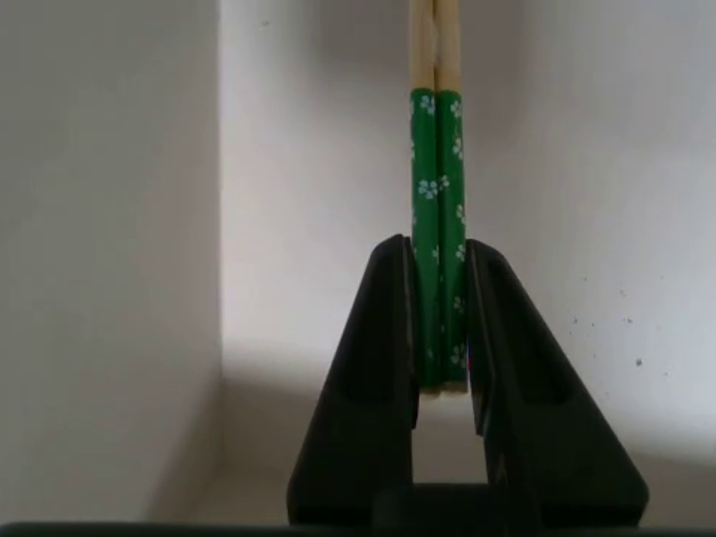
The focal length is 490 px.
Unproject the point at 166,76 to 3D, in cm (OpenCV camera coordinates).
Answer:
(-7.0, -7.0, 18.4)

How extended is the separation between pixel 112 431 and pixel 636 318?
0.222 m

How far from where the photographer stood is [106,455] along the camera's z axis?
0.187m

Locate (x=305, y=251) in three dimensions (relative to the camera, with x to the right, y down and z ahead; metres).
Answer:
(-0.025, -0.008, 0.238)

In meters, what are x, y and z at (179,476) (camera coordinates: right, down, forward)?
(-0.085, 0.100, 0.242)

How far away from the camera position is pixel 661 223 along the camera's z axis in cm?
19.3

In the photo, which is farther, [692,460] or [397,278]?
[692,460]

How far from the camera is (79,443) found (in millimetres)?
172

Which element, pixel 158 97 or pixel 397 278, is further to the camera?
pixel 158 97

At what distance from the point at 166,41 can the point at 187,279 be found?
0.096 metres

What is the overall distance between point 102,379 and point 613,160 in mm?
210

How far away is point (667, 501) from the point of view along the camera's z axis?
24.4cm

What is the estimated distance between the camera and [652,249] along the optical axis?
19.8cm

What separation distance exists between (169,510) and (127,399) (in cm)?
7.3

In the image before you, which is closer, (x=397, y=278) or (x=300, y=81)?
(x=397, y=278)

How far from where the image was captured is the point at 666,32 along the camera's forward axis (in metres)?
0.168

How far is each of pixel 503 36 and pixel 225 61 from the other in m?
0.113

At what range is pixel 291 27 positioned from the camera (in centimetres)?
19.7

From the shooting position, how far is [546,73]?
183mm

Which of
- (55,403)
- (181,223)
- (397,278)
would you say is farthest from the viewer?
(181,223)

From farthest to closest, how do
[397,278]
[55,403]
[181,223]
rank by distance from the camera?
[181,223] → [55,403] → [397,278]

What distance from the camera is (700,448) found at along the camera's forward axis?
0.228m
